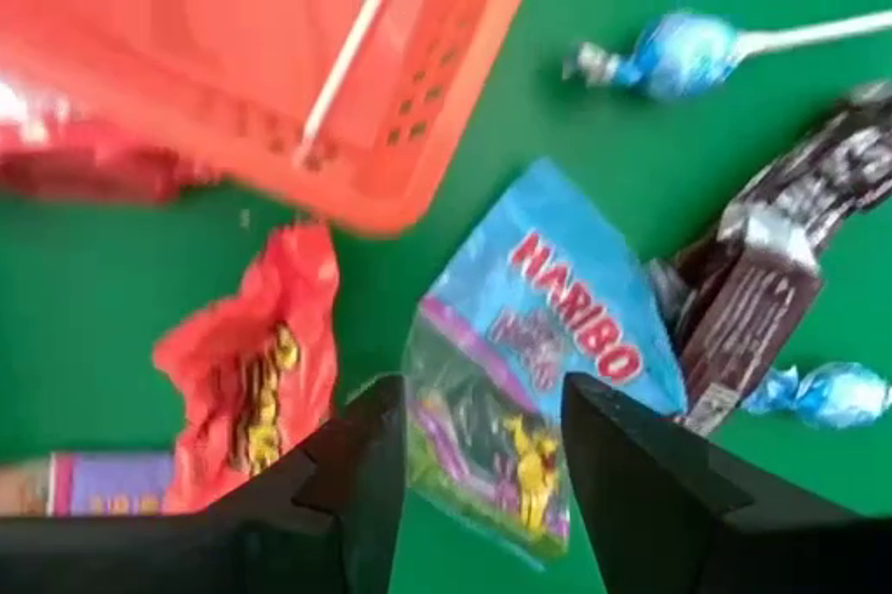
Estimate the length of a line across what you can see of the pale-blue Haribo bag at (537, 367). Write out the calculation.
Real size ≈ 7.9 cm
Edge pixels: (429, 499), (631, 255)
Apparent size = √((631 - 429)² + (499 - 255)²) = 317 px
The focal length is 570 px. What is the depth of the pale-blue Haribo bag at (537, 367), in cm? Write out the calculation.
Distance = focal length × real size / apparent size = 570 × 7.9 / 317 = 14.2 cm
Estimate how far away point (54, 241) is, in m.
0.140
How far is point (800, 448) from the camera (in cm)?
17.2
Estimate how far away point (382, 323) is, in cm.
15.3
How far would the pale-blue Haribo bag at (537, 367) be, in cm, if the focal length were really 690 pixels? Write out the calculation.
Distance = focal length × real size / apparent size = 690 × 7.9 / 317 = 17.2 cm
